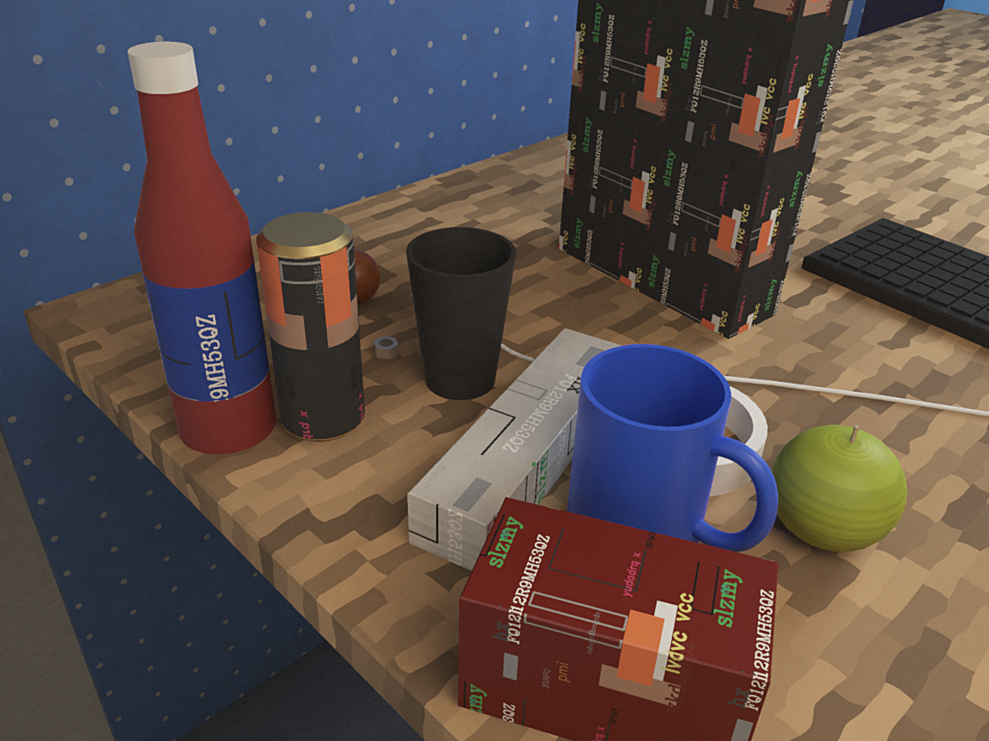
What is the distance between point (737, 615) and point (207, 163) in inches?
13.25

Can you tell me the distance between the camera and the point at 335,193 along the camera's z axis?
1045 mm

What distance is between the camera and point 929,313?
683 millimetres

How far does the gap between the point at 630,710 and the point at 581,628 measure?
0.047 metres

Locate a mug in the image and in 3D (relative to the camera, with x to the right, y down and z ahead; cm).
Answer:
[656, 458], at (7.7, 4.2, 41.5)

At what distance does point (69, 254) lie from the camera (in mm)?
849

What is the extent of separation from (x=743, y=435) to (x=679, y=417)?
3.70 inches

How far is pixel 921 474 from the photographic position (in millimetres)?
537

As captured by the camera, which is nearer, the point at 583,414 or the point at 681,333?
the point at 583,414

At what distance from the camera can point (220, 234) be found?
462 millimetres

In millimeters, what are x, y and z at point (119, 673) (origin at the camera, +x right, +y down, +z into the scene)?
(-483, 391, 1130)

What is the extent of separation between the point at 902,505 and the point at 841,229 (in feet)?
1.449

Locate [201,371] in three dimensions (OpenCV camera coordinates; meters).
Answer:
(-0.166, 0.001, 0.498)

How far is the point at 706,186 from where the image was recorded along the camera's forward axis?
0.625 meters

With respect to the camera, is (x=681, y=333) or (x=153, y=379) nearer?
(x=153, y=379)

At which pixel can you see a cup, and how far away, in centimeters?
(461, 306), 53.6 centimeters

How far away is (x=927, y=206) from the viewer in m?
0.880

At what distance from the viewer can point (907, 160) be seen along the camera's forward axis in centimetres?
98.4
